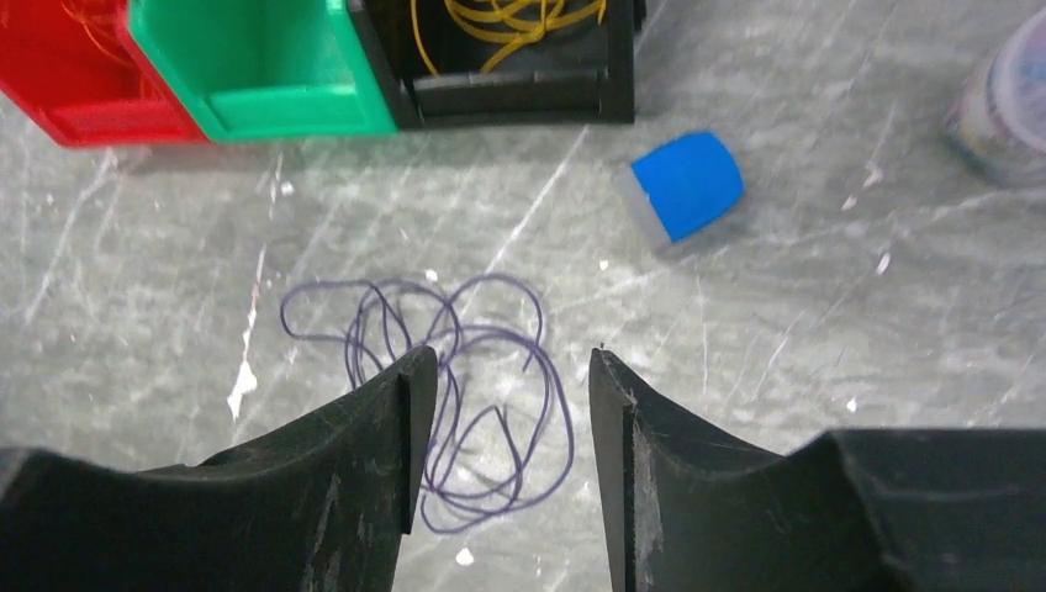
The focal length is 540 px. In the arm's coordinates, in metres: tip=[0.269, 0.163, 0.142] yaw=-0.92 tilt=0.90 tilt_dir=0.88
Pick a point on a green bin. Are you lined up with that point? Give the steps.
Green bin: at (259, 61)
Going straight down, the gripper lands at: (593, 330)
Gap right in the picture ≈ -0.202 m
Gap up in the picture ≈ 0.159 m
Picture right, in the arm's axes = (cos(yaw), sin(yaw)) = (cos(-0.92), sin(-0.92)) = (0.606, -0.796)
Picture up, in the arm's axes = (-sin(yaw), cos(yaw)) = (0.796, 0.606)
Move = gap right × picture right + gap up × picture up = -0.202 × (0.606, -0.796) + 0.159 × (0.796, 0.606) = (0.004, 0.257) m
Target = tip + move = (0.269, 0.163) + (0.004, 0.257) = (0.273, 0.420) m
Distance to move = √(0.004² + 0.257²) = 0.257 m
Lined up (within 0.02 m)? 0.257 ≥ 0.02, so no
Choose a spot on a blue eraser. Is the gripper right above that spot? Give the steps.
Blue eraser: at (681, 185)
Going straight down, the gripper lands at: (593, 330)
Gap right in the picture ≈ 0.045 m
Gap up in the picture ≈ 0.069 m
Picture right, in the arm's axes = (cos(yaw), sin(yaw)) = (cos(-0.92), sin(-0.92)) = (0.606, -0.796)
Picture up, in the arm's axes = (-sin(yaw), cos(yaw)) = (0.796, 0.606)
Move = gap right × picture right + gap up × picture up = 0.045 × (0.606, -0.796) + 0.069 × (0.796, 0.606) = (0.082, 0.006) m
Target = tip + move = (0.269, 0.163) + (0.082, 0.006) = (0.351, 0.169) m
Distance to move = √(0.082² + 0.006²) = 0.082 m
Lined up (within 0.02 m)? 0.082 ≥ 0.02, so no
